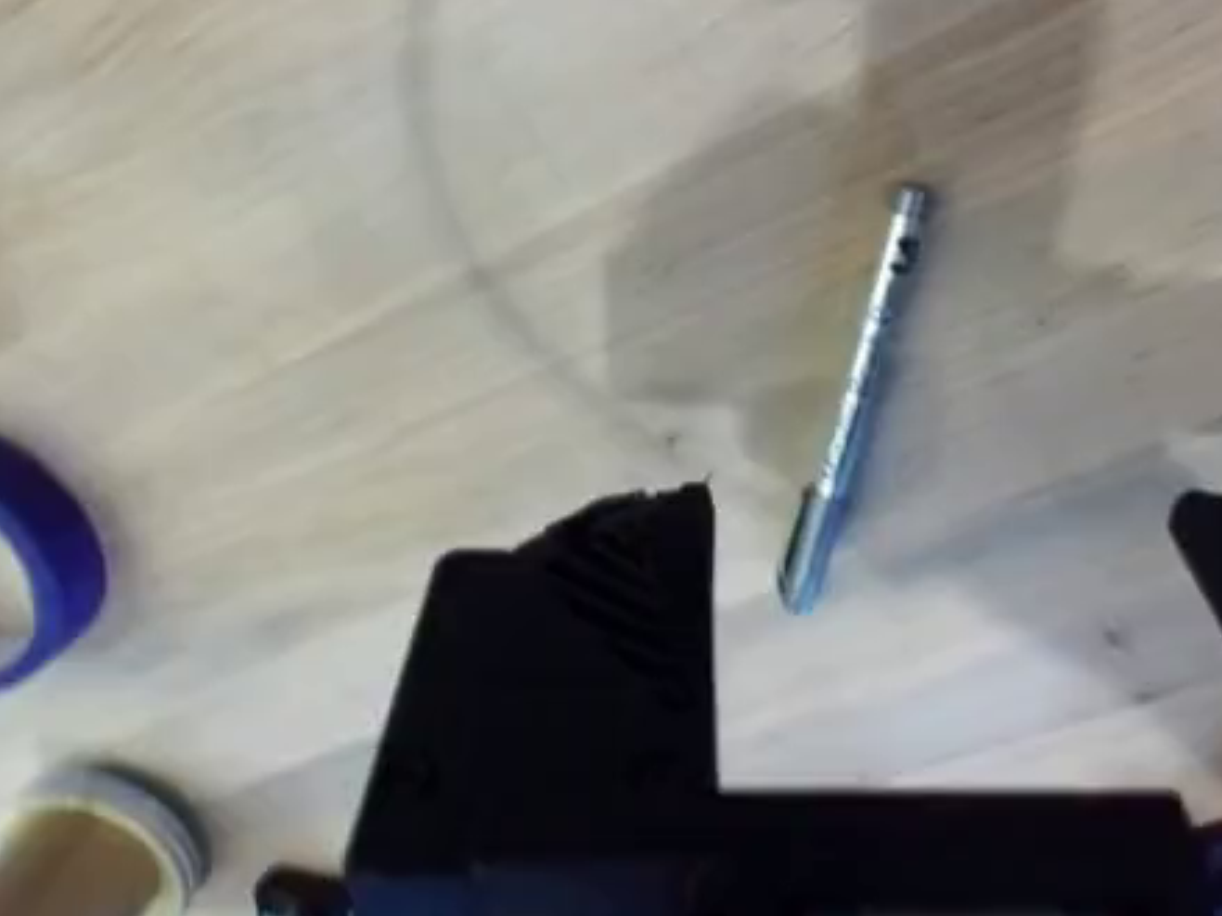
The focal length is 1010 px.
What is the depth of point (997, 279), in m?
0.295
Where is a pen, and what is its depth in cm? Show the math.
Pixel: (853, 393)
Edges: (792, 612), (924, 184)
Size in pixels = sqrt((924 - 792)^2 + (612 - 184)^2) = 448 px
Real size: about 14.1 cm
Distance = focal length * real size / size in pixels = 1010 * 14.1 / 448 = 31.8 cm
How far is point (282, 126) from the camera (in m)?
0.301
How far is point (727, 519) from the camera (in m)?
0.335
